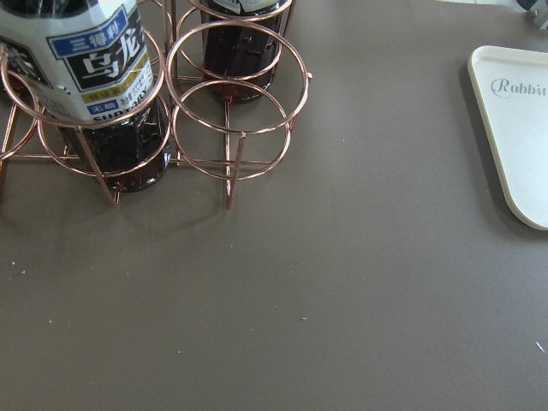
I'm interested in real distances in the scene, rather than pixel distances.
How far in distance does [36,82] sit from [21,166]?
15.3 centimetres

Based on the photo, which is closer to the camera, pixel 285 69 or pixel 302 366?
pixel 302 366

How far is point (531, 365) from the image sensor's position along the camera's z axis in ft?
1.069

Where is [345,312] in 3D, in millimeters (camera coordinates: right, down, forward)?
(56, 83, 315)

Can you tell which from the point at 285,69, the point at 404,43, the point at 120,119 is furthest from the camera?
the point at 404,43

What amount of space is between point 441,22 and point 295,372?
0.423m

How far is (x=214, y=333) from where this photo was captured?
29.2cm

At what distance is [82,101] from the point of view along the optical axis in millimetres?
197

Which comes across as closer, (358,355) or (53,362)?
(53,362)

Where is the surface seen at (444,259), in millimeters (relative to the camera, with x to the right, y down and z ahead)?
(149, 46, 349)

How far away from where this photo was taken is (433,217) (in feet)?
1.191

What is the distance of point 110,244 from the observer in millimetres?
302

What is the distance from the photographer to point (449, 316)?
329mm

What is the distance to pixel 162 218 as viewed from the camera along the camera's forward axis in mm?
317

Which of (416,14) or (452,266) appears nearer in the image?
(452,266)

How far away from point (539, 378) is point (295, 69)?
348 millimetres

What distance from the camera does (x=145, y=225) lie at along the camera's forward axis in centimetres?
31.2

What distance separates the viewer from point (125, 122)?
230 millimetres

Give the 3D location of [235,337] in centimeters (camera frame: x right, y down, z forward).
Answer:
(-2.8, 9.6, 29.3)

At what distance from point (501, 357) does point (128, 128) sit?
0.332m

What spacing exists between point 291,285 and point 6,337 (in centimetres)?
20.2

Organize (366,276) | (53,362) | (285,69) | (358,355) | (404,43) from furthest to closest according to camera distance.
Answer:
1. (404,43)
2. (285,69)
3. (366,276)
4. (358,355)
5. (53,362)

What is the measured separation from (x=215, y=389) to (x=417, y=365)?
0.510 feet
